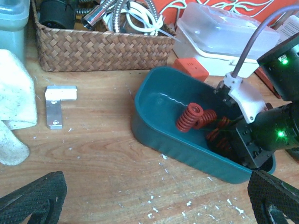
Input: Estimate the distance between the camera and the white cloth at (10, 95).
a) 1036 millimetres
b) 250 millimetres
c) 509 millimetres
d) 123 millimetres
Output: b)
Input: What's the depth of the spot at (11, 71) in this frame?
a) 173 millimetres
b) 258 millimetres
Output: b)
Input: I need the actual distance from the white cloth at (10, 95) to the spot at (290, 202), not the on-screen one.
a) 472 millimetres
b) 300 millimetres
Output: b)
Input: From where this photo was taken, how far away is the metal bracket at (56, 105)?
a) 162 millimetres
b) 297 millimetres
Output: b)
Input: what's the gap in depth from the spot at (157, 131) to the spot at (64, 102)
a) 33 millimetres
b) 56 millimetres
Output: b)
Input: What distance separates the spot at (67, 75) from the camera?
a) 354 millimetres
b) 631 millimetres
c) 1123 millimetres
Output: a)
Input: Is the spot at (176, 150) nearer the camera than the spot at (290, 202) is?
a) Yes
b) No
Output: b)
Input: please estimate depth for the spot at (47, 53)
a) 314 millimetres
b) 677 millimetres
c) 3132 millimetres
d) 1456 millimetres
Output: a)
